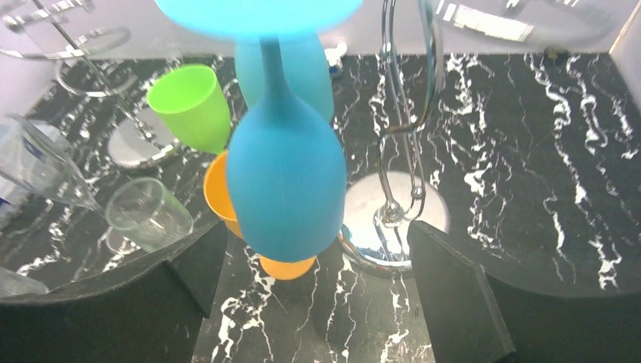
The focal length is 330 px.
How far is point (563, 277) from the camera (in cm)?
36.2
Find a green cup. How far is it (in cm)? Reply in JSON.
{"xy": [185, 97], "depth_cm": 41.4}
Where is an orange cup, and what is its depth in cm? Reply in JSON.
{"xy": [281, 270], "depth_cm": 40.4}
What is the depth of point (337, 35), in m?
0.626
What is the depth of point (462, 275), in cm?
9.2
